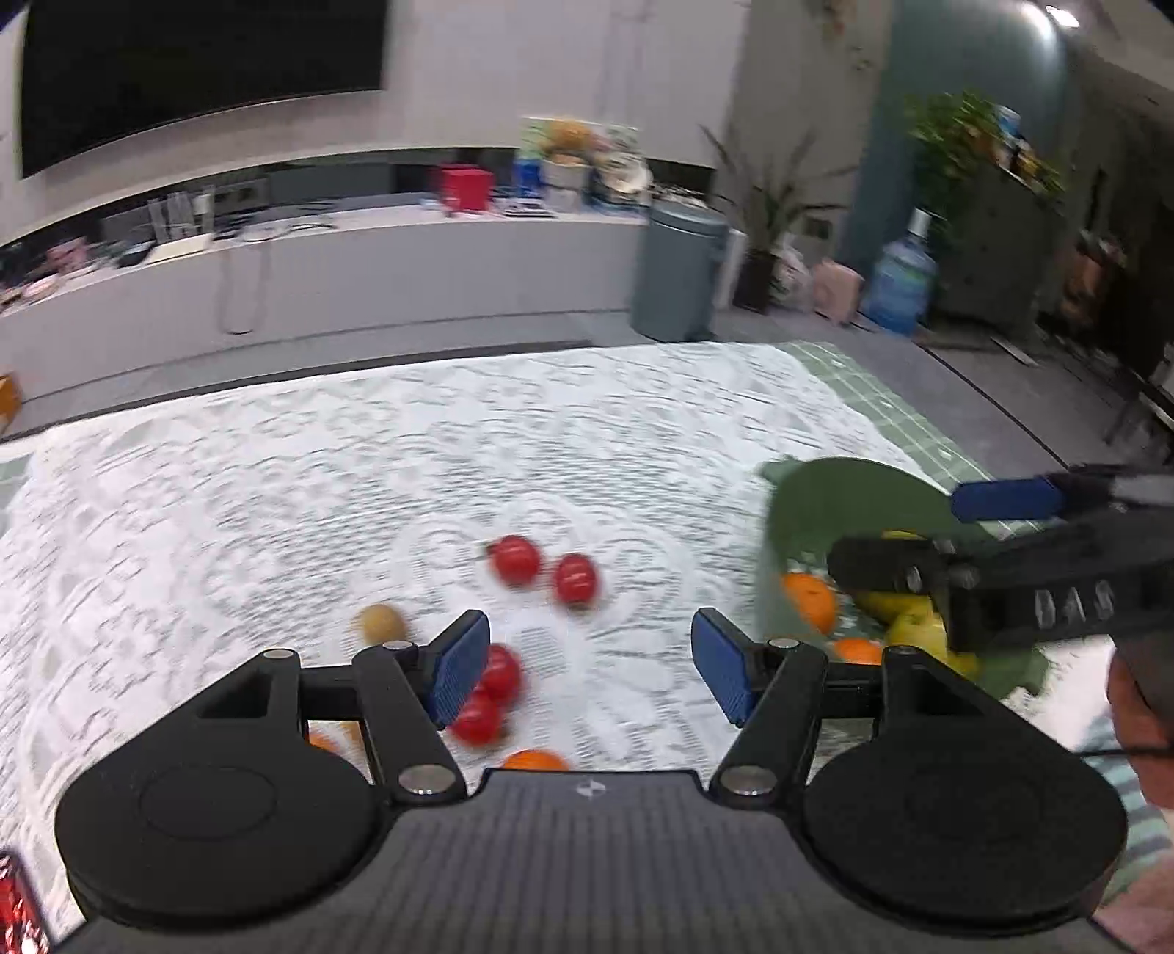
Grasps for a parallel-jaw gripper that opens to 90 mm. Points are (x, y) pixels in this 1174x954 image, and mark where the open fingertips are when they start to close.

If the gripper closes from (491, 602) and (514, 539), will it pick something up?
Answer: Yes

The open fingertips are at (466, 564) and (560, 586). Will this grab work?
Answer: No

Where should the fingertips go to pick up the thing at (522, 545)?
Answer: [[467, 566], [557, 555]]

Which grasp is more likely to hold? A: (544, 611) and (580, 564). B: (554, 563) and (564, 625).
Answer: A

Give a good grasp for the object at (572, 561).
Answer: [[539, 597], [605, 594]]

